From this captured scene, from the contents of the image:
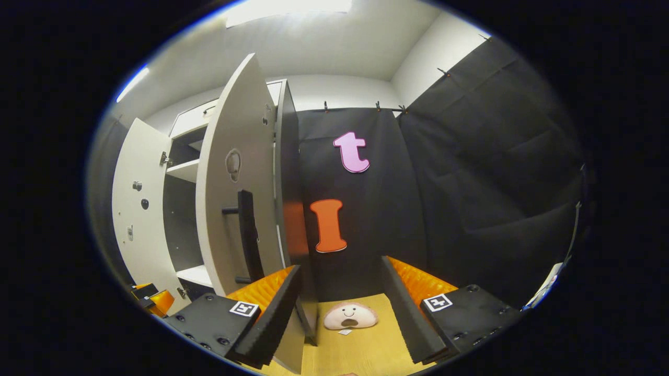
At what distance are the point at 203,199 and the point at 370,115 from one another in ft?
3.848

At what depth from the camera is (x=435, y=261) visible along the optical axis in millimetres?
784

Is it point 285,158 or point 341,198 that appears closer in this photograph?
point 285,158

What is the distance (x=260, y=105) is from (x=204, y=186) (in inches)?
11.15

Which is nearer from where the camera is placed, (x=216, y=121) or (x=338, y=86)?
(x=216, y=121)

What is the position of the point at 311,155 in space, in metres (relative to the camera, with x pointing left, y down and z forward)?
(0.139, -0.238, 0.941)

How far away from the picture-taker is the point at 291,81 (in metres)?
1.607

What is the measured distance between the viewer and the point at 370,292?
825 millimetres

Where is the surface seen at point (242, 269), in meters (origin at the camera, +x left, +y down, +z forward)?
(0.124, 0.119, 0.178)

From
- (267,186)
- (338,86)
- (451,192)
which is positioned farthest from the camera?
(338,86)

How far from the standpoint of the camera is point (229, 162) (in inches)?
7.63

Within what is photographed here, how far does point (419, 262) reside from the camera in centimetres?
84.7

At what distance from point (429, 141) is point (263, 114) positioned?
918 mm

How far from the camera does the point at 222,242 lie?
0.504ft

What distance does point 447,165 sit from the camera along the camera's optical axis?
0.744m

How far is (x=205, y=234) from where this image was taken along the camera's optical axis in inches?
5.14

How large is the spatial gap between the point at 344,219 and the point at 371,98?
1582 millimetres

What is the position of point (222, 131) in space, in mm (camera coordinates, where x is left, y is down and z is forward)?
(149, -91, 171)

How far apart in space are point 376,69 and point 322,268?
8.148 feet

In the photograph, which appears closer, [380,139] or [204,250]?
[204,250]

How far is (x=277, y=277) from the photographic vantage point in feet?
0.387

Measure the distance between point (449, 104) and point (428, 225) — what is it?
0.816 meters

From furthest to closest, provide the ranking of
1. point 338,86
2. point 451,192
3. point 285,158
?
point 338,86
point 451,192
point 285,158
